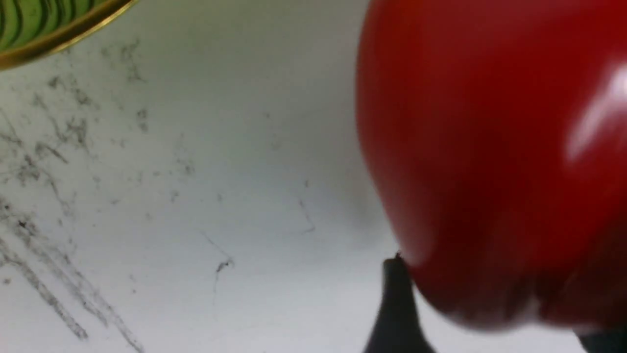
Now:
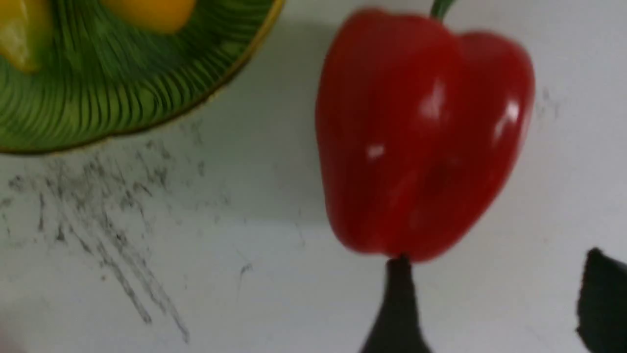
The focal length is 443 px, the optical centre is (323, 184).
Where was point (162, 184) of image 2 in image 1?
[82, 144]
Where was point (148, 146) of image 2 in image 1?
[52, 85]
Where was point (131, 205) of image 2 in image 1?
[36, 176]
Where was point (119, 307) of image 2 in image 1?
[38, 320]
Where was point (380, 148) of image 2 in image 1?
moved
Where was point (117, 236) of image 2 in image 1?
[20, 223]
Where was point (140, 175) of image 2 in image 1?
[45, 131]
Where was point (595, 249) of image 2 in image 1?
out of view
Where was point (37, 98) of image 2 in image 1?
out of view
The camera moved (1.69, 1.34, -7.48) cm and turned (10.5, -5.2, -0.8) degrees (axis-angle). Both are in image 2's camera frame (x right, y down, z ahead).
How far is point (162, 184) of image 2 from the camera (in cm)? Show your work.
Same point in image 1: (82, 144)
Lens distortion: small
Without the rotation = (82, 144) rotated by (-10.5, 5.2, 0.8) degrees = (132, 222)
Parallax in y = 222 - 184 = 38 px
Pixels from centre = 222 - 184 = 38 px
Depth = (focal length * move down - pixels from centre * move ahead) / parallax = (443 * 1.34 - 38 * (-7.48)) / 38 = (593.62 - (-284.24)) / 38 = 877.86 / 38 = 23.1 cm
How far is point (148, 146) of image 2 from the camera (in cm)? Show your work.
Same point in image 1: (52, 85)
Lens distortion: small
Without the rotation = (52, 85) rotated by (-10.5, 5.2, 0.8) degrees = (111, 167)
Parallax in x = 111 - 148 = -37 px
Pixels from centre = 111 - 323 = -212 px
Depth = (focal length * move right - pixels from centre * move ahead) / parallax = (443 * 1.69 - (-212) * (-7.48)) / (-37) = (748.67 - 1585.76) / (-37) = -837.09 / (-37) = 22.6 cm
